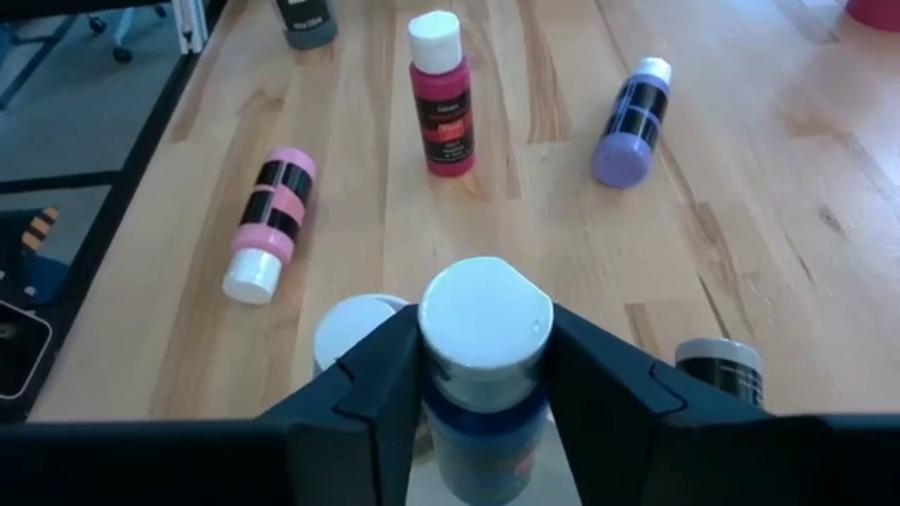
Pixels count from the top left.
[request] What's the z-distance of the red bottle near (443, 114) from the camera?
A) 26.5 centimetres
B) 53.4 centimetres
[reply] A)
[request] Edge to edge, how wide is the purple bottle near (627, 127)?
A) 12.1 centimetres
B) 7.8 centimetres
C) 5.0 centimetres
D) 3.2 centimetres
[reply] D)
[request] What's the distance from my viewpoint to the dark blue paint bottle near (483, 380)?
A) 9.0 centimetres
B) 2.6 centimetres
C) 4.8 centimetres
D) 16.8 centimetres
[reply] A)
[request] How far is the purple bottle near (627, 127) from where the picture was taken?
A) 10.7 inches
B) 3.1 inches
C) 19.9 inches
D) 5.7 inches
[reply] A)
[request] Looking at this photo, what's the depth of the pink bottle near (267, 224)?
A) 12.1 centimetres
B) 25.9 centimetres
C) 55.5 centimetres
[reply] B)
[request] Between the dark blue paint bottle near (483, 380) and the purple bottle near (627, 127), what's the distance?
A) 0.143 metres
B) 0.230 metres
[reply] B)
